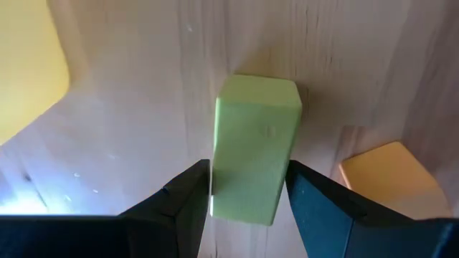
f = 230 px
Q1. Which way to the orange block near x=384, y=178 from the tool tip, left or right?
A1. right

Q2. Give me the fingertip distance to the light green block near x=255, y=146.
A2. 28 millimeters

